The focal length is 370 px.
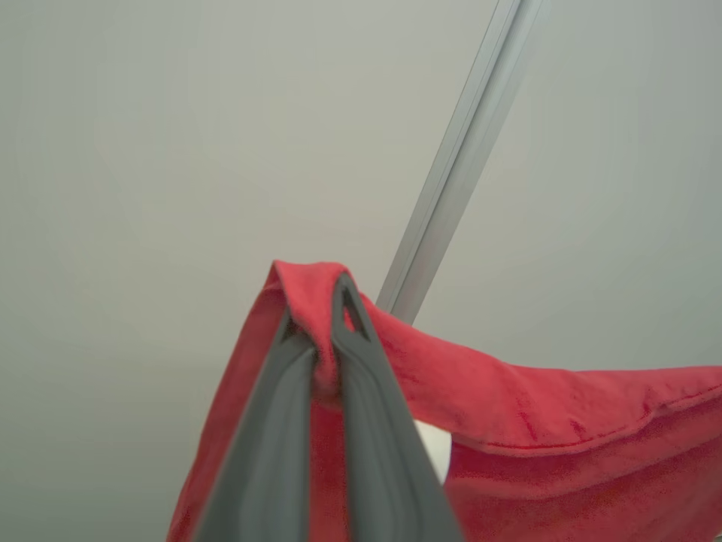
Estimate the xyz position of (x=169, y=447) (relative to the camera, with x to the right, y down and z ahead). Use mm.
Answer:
(-235, 217, 441)

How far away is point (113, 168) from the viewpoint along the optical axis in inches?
12.82

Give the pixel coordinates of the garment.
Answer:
(529, 421)

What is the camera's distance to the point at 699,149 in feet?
1.886

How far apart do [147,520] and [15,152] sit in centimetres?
46.5

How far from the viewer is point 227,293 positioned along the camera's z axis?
40.2cm

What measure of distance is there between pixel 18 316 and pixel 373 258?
14.80 inches

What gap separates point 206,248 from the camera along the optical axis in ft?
1.242

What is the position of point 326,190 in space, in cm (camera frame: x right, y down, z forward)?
(-3.9, -8.7, 40.2)

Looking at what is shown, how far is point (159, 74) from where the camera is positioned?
313 millimetres

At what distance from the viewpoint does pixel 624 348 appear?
66.9cm

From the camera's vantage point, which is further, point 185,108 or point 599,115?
point 599,115

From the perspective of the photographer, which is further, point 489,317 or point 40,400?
point 489,317

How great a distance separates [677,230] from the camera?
2.031 ft

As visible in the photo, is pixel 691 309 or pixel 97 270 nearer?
pixel 97 270

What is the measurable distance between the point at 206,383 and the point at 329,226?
0.236 metres

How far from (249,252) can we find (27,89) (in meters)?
0.240

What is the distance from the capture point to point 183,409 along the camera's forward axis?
0.430 metres
